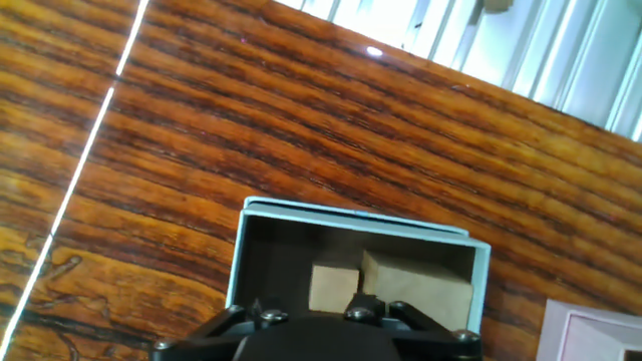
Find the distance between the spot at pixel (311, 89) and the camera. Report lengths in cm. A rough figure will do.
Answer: 33 cm
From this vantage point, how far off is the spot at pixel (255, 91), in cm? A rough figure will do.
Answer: 33 cm
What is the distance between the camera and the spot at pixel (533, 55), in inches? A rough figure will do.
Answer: 13 in
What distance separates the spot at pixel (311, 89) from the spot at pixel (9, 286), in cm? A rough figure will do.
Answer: 26 cm
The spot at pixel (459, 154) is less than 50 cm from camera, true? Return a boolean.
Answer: true
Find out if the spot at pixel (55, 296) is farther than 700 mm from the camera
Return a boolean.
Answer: false
